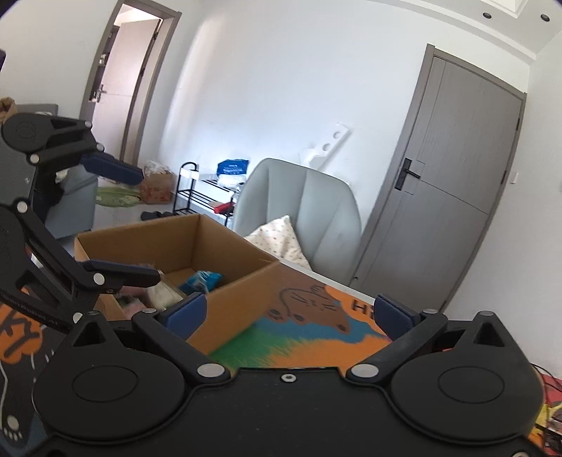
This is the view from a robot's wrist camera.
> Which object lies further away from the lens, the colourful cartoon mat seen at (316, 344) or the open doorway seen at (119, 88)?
open doorway
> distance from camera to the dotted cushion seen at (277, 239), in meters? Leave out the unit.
0.91
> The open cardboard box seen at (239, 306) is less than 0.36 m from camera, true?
yes
